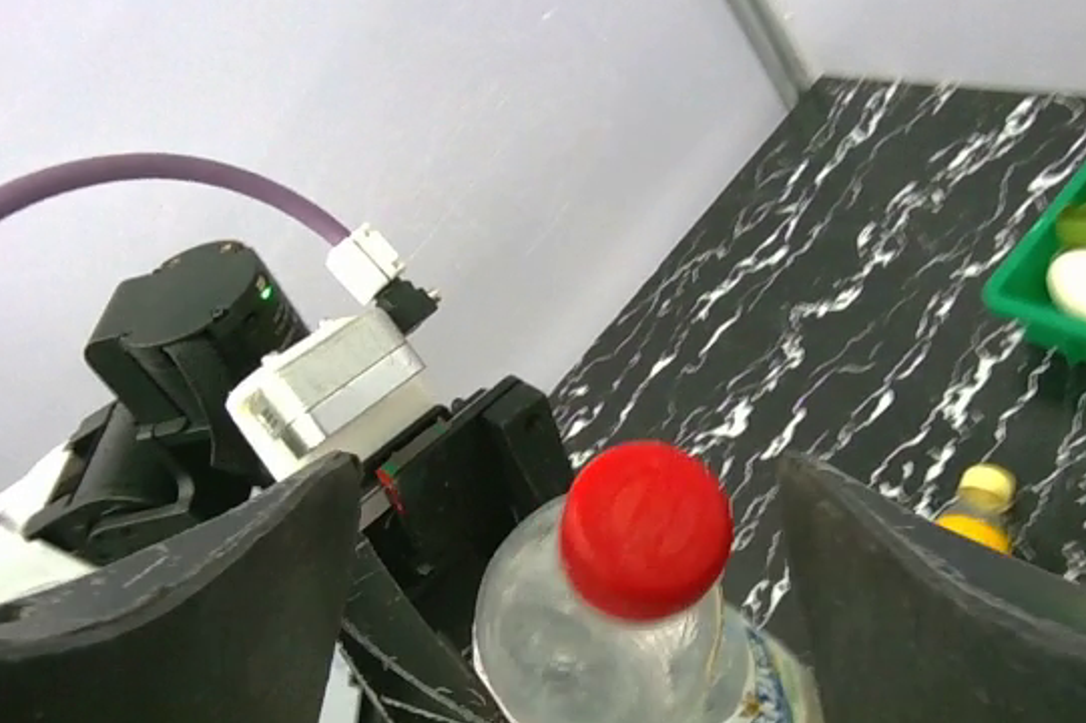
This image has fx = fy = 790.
Operator: If the picture were mirrored horizontally, on which side of the yellow cap at <990, 480> would the red cap at <647, 531> show up, left or right?
Robot: right
Operator: Which side of the photo, bottom or top, should a crop start from so that the bottle at <611, 647> disappears before the red cap at <647, 531>?
Robot: bottom
Operator: After mirroring the image left-to-right, would the yellow cap at <990, 480> sit to the right or left of the red cap at <647, 531>?
Robot: left
Operator: Leaving out the nearer of the bottle at <611, 647> and the yellow cap at <990, 480> to the camera, is the yellow cap at <990, 480> the one left?
Robot: yes
